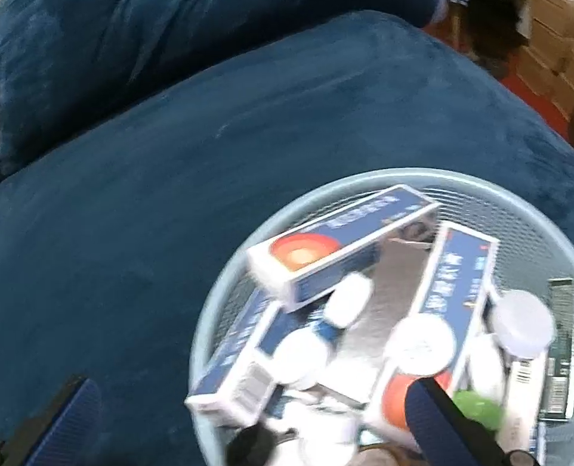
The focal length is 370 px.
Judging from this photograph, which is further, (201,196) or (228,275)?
(201,196)

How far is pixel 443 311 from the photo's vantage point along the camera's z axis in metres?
0.178

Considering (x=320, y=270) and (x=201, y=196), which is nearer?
(x=320, y=270)

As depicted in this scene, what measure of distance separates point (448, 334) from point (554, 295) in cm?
8.3

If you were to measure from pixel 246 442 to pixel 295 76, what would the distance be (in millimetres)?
547

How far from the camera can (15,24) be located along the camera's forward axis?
474mm

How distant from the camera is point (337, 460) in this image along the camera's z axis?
0.155 m

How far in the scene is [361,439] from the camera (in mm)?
162

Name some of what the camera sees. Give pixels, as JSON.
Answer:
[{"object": "overfull pale blue mesh basket", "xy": [372, 189]}]

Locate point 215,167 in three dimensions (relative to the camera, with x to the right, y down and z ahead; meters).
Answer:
(-0.092, -0.086, 0.466)

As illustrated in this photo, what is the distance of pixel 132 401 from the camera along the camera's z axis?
28.3cm

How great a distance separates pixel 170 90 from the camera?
644 millimetres

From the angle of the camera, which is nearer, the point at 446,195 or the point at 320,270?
the point at 320,270

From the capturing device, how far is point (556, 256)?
19.6 centimetres

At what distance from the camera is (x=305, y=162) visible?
0.435 metres

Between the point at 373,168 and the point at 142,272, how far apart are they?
0.927ft

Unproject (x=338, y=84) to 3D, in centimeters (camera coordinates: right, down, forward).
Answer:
(8.2, -22.8, 52.7)

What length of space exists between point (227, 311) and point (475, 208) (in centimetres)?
19.1
